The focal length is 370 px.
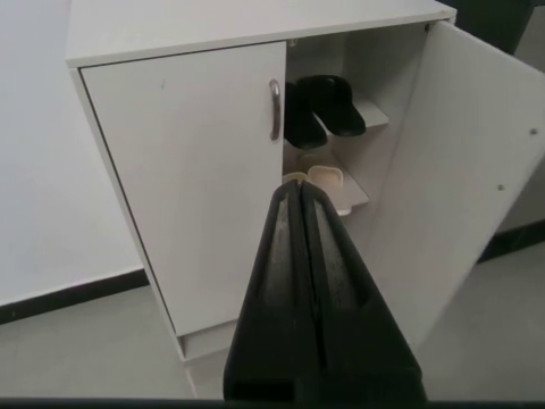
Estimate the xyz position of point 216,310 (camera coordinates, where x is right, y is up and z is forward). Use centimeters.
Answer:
(-12.8, -24.1, 83.7)

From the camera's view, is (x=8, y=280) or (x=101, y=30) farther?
(x=8, y=280)

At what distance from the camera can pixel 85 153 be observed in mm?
797

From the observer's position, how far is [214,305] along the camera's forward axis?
0.816 meters

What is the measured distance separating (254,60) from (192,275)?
0.423 m

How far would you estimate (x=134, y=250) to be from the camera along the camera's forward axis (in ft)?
3.393

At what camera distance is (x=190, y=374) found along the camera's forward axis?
0.965 metres

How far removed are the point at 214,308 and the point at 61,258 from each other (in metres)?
0.453

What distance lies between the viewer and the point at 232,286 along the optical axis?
0.798 meters

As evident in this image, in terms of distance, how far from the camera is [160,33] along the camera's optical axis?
1.451 ft

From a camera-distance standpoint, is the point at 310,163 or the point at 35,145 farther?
the point at 310,163

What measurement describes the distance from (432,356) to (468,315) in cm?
19.3

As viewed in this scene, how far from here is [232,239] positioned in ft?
2.278

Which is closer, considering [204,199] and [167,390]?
[204,199]

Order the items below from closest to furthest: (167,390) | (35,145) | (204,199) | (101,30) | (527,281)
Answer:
(101,30)
(204,199)
(35,145)
(167,390)
(527,281)

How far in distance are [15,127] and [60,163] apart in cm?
10.8

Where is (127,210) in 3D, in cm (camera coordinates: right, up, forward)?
(-21.4, -0.9, 54.5)

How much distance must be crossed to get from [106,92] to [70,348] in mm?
846

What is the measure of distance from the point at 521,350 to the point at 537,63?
82.2cm

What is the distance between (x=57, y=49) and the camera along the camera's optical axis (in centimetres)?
64.2

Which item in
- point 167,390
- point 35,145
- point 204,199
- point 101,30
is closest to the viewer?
point 101,30

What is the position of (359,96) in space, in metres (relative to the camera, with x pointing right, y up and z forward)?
(0.192, 0.240, 0.829)

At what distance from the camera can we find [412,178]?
73.7 centimetres
